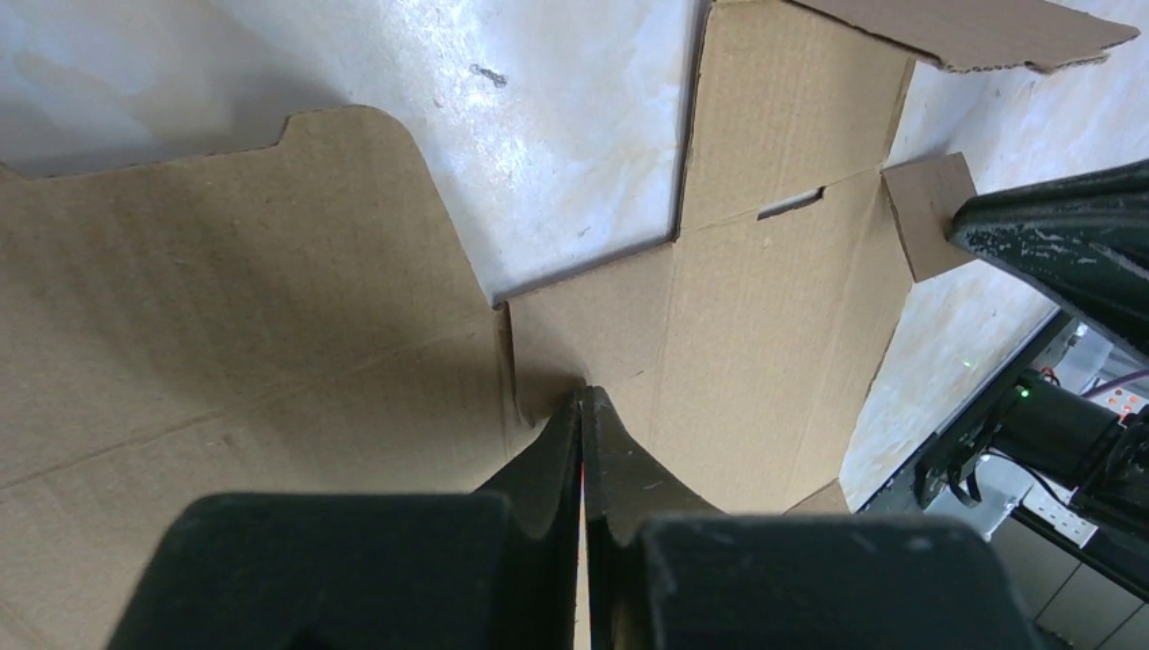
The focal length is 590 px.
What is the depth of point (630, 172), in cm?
12.9
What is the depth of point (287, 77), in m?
0.08
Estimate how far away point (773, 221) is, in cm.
16.7
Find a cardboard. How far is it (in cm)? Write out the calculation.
Pixel: (931, 188)
Endpoints: (922, 160), (952, 267)
Size in pixels = sqrt((952 - 922)^2 + (267 - 160)^2) = 111 px
Real size ≈ 3.9 cm
Distance = focal length * real size / size in pixels = 590 * 3.9 / 111 = 20.7 cm
